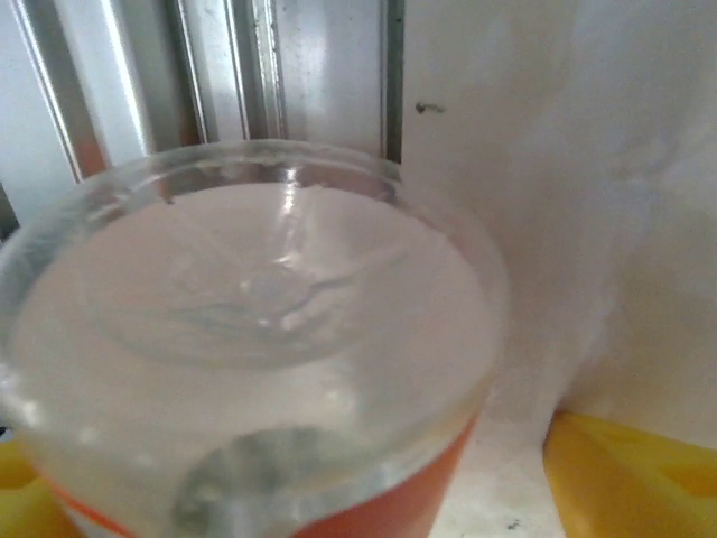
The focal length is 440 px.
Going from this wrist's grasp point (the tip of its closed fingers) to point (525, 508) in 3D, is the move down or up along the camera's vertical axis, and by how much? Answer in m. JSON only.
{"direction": "down", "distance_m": 0.023}

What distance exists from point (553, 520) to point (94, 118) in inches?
5.22

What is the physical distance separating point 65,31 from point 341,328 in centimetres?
6.8

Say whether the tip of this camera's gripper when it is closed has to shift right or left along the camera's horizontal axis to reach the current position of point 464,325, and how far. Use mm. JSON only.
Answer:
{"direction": "right", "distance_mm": 19}

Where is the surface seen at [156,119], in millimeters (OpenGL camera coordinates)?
(-35, 27, -78)

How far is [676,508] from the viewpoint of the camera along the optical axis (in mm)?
60

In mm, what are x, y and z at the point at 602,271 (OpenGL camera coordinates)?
(42, 0, -73)

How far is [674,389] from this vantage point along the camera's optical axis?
0.263 ft

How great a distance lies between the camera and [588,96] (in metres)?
0.061

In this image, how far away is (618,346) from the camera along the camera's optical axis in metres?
0.079

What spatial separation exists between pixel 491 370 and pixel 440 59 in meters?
0.056

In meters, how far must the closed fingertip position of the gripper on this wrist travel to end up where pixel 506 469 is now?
0.037

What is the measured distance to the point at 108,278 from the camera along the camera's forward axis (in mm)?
85

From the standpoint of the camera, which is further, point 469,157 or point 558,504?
point 558,504

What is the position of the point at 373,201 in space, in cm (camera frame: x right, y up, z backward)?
(0.4, 1.2, -7.5)

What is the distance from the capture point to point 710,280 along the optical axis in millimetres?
69

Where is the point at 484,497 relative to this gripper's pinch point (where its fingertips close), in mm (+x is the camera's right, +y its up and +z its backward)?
(32, -20, -13)

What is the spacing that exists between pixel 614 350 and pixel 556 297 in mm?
16

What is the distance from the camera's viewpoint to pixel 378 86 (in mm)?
68

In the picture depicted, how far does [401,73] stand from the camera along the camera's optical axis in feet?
0.216

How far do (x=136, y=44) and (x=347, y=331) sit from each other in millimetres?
59

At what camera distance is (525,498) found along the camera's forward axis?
10.3 cm

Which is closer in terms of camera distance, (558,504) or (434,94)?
(434,94)

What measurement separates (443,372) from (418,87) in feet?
0.154
